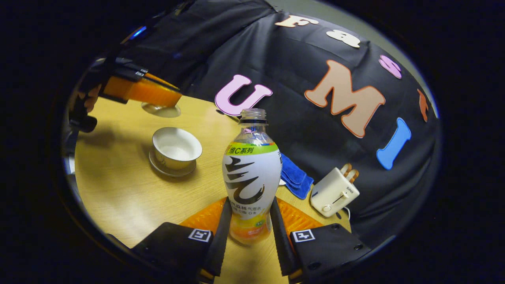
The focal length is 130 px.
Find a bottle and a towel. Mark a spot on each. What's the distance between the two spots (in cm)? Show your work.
Bottle: pixel (251, 159), depth ≈ 9.4 cm
Towel: pixel (298, 180), depth ≈ 46.0 cm
Gap in the image plane ≈ 23.5 cm
Depth gap = 46.0 − 9.4 = 36.6 cm
Total distance = √(gap in the image plane² + depth gap²) = √(23.5² + 36.6²) = 43.5 cm
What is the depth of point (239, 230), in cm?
11.4
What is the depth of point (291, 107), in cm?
61.8
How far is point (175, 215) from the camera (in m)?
0.116
